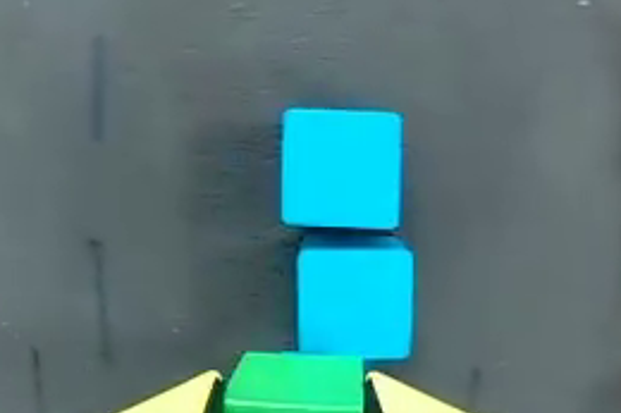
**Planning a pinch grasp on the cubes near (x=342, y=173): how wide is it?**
3.1 cm.

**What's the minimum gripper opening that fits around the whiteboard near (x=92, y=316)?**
The camera can't see the whiteboard from here.

